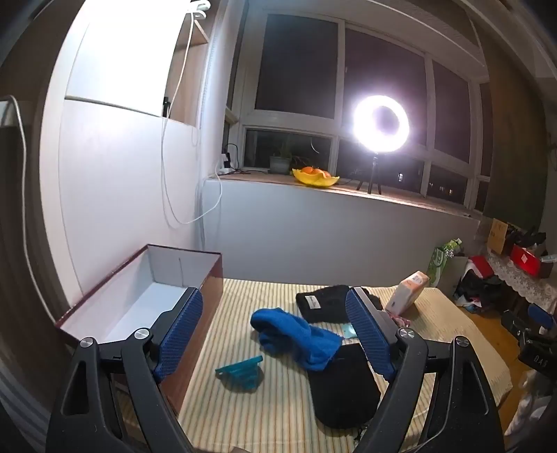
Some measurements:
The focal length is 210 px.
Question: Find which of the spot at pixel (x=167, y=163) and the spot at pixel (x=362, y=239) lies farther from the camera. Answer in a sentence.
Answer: The more distant is the spot at pixel (x=362, y=239).

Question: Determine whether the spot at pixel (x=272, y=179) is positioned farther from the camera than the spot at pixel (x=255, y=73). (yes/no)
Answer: no

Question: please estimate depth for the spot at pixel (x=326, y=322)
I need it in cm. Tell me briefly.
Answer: 39.1 cm, roughly.

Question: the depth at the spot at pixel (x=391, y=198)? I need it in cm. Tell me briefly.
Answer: Approximately 87.7 cm.

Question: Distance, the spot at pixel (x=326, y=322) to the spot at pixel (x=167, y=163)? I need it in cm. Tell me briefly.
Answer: roughly 54.7 cm

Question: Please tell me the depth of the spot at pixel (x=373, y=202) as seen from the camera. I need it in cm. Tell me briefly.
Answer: About 80.3 cm.

